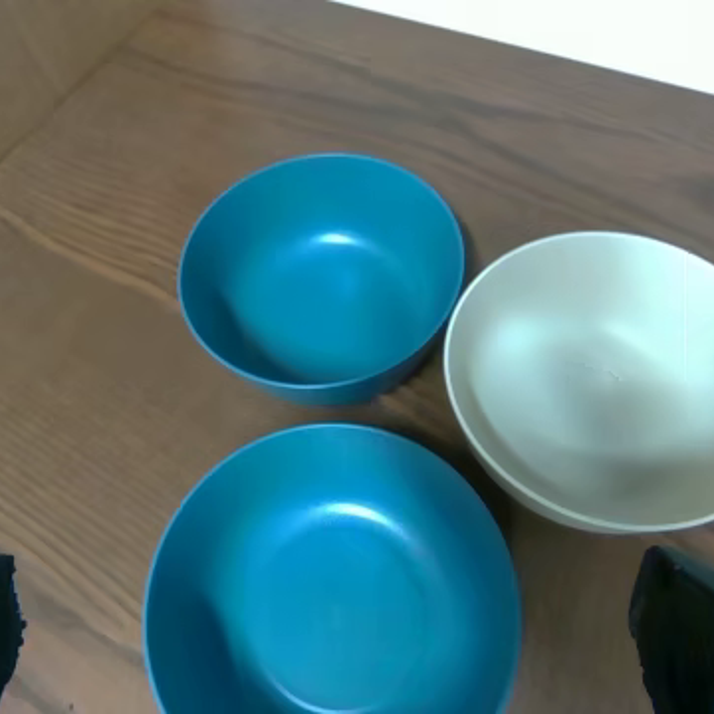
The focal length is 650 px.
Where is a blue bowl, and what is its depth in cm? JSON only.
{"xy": [332, 597], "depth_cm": 34.0}
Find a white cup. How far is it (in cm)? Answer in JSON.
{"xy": [621, 367], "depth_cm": 38.8}
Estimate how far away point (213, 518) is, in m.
0.330
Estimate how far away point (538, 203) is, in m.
0.460
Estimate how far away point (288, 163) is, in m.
0.422
